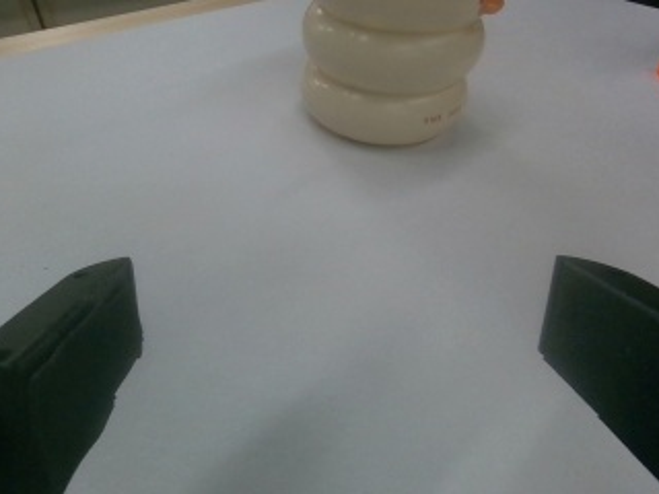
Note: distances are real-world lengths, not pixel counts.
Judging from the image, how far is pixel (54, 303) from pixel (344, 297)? 5.1 inches
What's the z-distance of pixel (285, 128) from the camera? 10.8 inches
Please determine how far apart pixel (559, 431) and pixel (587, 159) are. 7.1 inches
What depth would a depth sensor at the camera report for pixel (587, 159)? 10.8 inches
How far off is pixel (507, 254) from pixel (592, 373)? 5.4 inches
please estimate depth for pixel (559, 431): 6.2 inches
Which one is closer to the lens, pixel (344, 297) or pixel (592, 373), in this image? pixel (592, 373)
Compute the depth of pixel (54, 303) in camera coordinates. 2.7 inches
